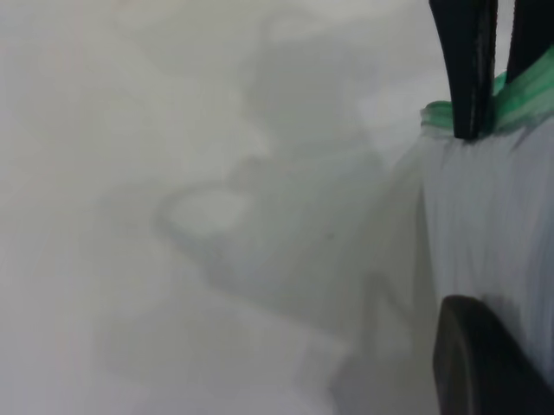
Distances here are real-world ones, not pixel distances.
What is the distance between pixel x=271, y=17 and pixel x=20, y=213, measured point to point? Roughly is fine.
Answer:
Around 229 mm, point to point.
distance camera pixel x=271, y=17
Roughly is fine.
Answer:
About 408 mm.
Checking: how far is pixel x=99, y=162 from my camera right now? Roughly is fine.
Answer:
The camera is 333 mm from pixel x=99, y=162.
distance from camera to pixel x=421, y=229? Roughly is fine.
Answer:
About 310 mm.
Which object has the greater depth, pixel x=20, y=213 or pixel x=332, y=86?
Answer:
Pixel x=332, y=86, it's more distant.
